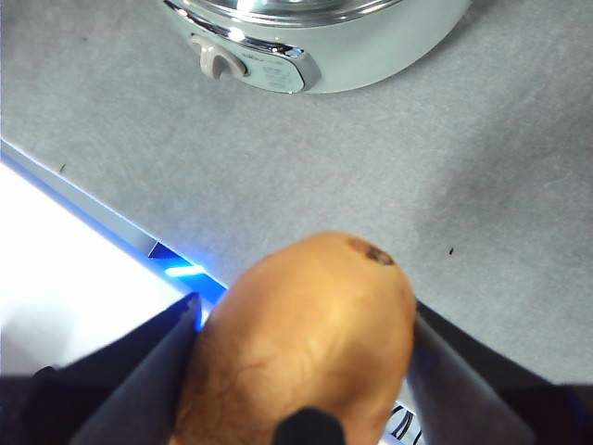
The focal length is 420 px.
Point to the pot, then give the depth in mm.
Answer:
(371, 47), 255 mm

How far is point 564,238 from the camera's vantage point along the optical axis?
0.332 m

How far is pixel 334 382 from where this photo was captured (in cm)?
9.0

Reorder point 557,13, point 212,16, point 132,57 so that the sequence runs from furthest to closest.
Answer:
point 132,57 → point 557,13 → point 212,16

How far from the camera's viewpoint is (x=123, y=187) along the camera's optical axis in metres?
0.378

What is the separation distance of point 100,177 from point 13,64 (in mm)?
138

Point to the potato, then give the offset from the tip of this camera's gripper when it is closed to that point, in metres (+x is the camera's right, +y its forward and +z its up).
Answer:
(306, 335), offset (0.000, -0.031, 0.004)

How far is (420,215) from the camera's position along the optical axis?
34.6 centimetres

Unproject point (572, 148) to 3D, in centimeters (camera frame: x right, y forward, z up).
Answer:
(21.1, 33.0, 5.7)

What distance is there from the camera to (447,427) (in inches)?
3.86

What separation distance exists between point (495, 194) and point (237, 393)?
0.304m

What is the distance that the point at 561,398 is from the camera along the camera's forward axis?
0.064 meters

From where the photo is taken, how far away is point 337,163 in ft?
1.162

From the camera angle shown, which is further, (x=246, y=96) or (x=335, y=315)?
(x=246, y=96)

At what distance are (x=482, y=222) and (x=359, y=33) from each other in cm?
18.8

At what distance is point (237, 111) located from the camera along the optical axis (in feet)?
1.195

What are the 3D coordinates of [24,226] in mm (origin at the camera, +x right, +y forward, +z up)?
(-263, 395, -5)

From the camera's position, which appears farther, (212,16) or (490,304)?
(490,304)

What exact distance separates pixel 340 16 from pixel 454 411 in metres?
0.192
